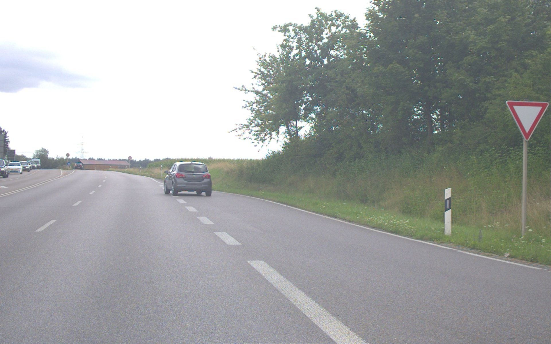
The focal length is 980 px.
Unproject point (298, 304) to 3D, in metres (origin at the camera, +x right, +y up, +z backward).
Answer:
(0.27, -1.44, -10.50)

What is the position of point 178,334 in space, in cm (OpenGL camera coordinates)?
(-84, -146, -869)

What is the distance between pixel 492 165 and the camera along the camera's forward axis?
34066 millimetres

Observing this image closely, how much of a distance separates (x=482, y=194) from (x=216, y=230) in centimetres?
1046

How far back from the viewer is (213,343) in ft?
27.2

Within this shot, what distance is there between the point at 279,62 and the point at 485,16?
2061cm

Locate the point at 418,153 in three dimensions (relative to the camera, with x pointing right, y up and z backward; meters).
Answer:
(6.33, 0.65, -42.89)

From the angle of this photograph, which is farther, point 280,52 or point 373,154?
point 280,52

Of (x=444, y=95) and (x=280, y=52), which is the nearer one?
(x=444, y=95)

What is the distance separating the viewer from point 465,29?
40.9m

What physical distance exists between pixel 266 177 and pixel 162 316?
47390 mm

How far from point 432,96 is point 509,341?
3482cm

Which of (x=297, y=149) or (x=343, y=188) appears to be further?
(x=297, y=149)

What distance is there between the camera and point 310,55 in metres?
54.4

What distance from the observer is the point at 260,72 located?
6021 cm

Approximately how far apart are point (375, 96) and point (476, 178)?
35.2 ft

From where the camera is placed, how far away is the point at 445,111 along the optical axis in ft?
141

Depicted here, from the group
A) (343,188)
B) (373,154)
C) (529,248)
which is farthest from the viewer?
(373,154)

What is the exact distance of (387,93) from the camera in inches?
1693

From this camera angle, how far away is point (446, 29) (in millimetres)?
40800

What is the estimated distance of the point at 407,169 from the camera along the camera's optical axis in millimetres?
39597

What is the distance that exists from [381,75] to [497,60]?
16.6ft

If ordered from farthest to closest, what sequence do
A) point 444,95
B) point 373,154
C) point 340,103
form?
point 340,103, point 373,154, point 444,95
